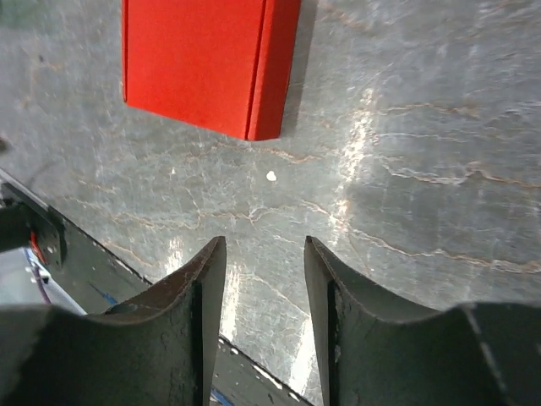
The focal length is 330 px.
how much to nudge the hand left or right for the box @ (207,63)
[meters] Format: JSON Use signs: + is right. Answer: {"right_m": -0.031}
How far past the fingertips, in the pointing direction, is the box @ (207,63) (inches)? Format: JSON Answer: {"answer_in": 3.9}
